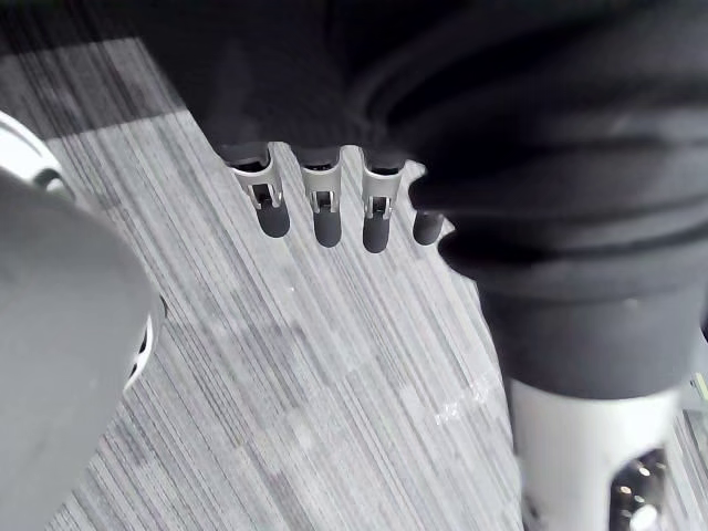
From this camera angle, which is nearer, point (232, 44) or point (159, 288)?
point (232, 44)

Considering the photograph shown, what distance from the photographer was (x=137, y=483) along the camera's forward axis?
0.487 meters

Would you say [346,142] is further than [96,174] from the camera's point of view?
No

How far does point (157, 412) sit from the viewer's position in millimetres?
510

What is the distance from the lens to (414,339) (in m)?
0.705

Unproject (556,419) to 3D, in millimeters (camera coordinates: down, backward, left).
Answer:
(28, -65, -38)

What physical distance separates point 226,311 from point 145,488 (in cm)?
27.4

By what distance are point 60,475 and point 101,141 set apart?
55.5 cm

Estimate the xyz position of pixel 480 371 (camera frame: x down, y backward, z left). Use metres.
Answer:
(0.213, -0.767, -0.269)

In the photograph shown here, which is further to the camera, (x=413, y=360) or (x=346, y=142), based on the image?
(x=413, y=360)

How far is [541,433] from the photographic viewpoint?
69 millimetres

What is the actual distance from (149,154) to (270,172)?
52.5 centimetres

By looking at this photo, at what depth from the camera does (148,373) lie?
0.510 m

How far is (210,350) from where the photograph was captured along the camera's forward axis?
54.7 cm

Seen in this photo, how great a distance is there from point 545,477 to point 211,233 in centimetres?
58.2

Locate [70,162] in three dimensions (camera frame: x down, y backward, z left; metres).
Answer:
(-0.169, -0.490, 0.426)

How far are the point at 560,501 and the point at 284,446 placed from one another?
1.944 ft

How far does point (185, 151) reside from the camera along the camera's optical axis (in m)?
0.554

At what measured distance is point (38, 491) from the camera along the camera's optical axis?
109 mm

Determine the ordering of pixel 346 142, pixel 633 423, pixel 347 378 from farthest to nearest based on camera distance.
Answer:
pixel 347 378, pixel 346 142, pixel 633 423

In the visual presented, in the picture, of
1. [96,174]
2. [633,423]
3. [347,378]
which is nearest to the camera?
[633,423]

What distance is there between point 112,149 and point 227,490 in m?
0.558

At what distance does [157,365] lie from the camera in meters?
0.516
